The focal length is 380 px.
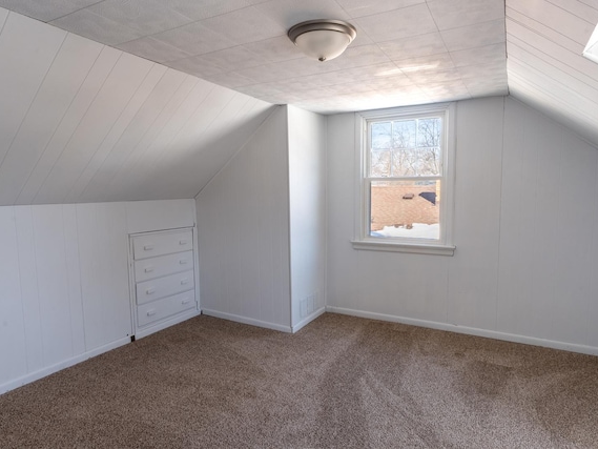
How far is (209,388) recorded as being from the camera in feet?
8.64

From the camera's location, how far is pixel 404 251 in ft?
12.1

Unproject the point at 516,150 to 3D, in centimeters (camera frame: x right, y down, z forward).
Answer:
(180, -61, 315)

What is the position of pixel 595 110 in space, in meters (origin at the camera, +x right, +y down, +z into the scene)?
(1.56, -0.60, 1.99)

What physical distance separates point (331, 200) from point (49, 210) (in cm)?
248

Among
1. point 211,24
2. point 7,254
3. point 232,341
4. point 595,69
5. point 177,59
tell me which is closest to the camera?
point 595,69

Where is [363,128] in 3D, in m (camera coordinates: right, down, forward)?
(0.64, -0.95, 3.82)

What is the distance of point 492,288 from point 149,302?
3.13m

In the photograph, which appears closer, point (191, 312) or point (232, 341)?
point (232, 341)

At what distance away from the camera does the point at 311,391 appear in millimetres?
2557

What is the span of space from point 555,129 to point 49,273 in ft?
13.2

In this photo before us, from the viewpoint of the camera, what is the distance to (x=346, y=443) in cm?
203

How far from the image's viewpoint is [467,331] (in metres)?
3.47

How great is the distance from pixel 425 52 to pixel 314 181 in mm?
1912

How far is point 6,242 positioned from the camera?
8.74 feet

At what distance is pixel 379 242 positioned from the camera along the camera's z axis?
3806 millimetres

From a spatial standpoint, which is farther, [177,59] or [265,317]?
[265,317]

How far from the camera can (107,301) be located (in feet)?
10.8

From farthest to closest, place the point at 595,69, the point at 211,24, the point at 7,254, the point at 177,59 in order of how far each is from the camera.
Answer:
the point at 7,254 → the point at 177,59 → the point at 211,24 → the point at 595,69

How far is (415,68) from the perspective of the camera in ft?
7.89

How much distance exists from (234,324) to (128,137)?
2.06 metres

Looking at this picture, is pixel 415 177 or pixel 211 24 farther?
pixel 415 177

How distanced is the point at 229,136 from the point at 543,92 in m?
2.39
